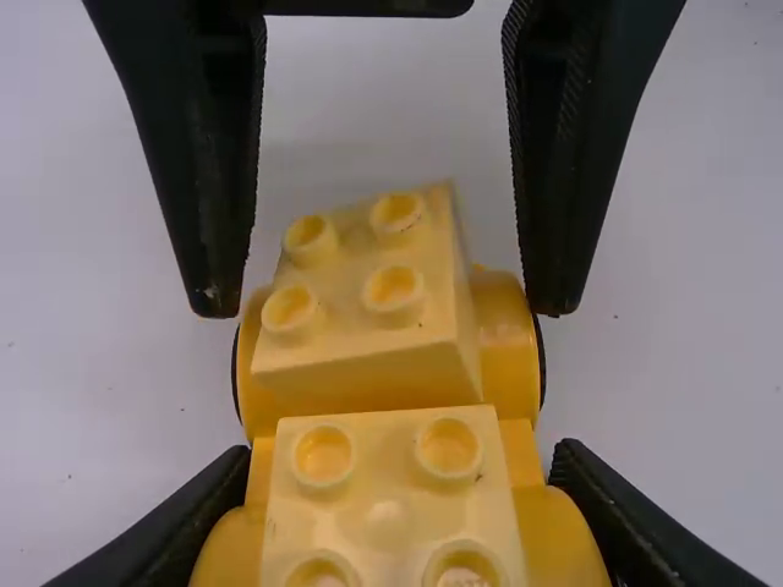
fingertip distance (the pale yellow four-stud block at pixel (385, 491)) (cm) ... 3.5
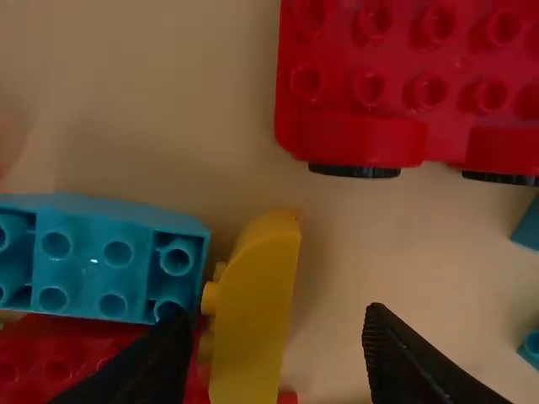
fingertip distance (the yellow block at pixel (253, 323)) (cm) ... 1.0
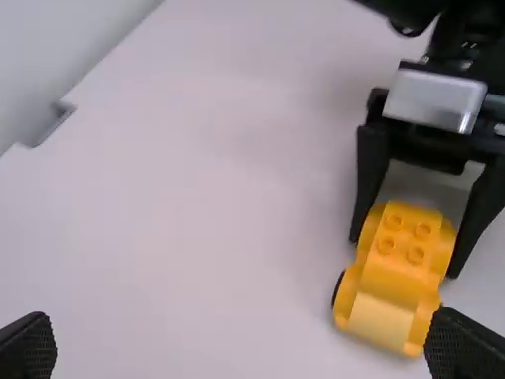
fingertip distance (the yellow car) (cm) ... 15.2
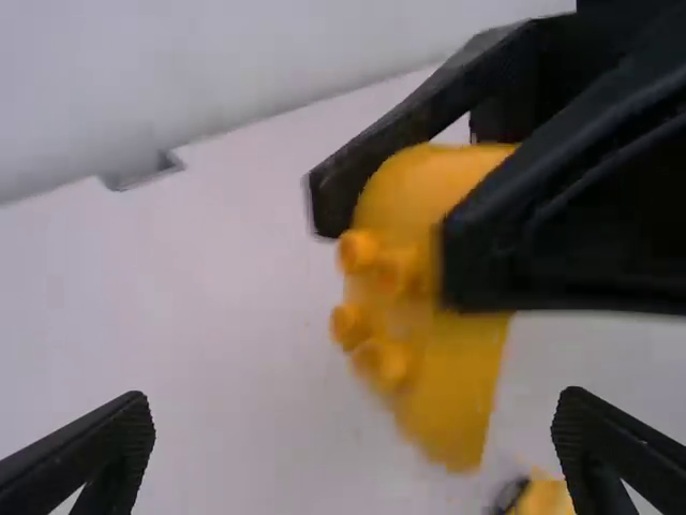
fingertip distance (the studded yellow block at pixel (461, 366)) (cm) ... 3.1
